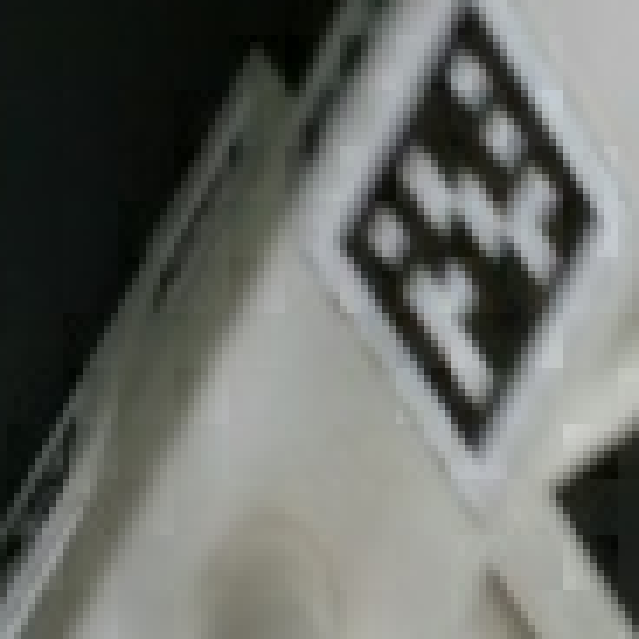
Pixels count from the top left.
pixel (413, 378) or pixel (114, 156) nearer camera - Pixel (413, 378)
